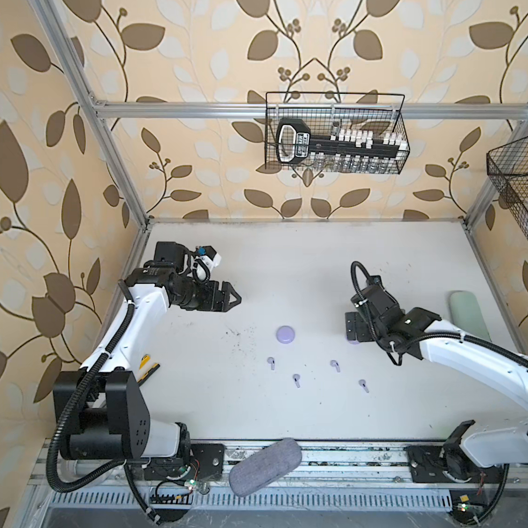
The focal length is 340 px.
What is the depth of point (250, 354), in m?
0.919
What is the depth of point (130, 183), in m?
1.144
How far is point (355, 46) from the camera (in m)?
0.825
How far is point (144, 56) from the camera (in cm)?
84.9
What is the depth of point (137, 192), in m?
1.177
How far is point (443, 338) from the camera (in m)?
0.554
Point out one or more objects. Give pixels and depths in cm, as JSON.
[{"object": "purple round charging case", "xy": [285, 334], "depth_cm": 94.1}, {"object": "grey felt glasses case", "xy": [279, 457], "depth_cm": 72.8}, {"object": "black socket holder rail", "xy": [296, 143], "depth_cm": 85.0}]
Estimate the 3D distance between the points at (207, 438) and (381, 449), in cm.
39.5
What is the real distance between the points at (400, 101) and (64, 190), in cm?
87.9
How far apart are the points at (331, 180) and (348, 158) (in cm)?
25.0
